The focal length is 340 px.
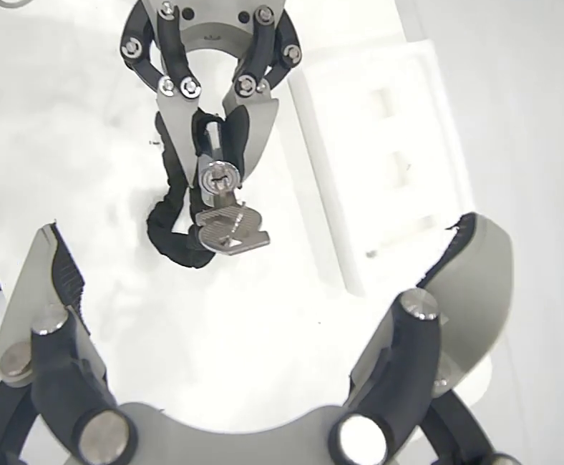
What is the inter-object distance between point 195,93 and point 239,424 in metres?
0.429

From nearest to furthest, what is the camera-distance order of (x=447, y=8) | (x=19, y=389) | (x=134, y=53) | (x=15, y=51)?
(x=19, y=389), (x=134, y=53), (x=15, y=51), (x=447, y=8)

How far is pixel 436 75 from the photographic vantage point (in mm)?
464

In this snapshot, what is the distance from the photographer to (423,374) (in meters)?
0.076

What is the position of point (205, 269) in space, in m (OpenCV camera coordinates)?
(-0.097, 0.046, 0.420)

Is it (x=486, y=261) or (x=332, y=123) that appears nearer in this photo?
(x=486, y=261)

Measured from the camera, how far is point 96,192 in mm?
371

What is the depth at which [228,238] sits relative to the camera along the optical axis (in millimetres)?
161

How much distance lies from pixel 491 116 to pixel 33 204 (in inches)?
60.41

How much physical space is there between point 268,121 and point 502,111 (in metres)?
1.546

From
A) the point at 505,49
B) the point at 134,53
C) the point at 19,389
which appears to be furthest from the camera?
the point at 505,49

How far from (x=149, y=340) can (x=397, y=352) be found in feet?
1.268

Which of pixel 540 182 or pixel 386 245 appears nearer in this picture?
pixel 386 245

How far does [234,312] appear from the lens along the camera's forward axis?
43.6 centimetres

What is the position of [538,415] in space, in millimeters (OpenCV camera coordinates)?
(1092, 783, 1529)

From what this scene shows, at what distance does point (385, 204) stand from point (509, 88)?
4.306ft

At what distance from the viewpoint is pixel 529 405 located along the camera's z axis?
150.6 centimetres

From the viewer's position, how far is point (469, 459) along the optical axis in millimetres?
79

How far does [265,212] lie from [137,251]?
6.49 inches

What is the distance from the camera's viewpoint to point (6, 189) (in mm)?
338

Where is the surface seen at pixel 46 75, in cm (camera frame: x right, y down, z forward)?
(-26.6, -17.6, 34.2)

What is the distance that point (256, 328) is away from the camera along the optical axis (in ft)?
1.471

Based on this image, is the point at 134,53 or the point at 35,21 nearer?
the point at 134,53
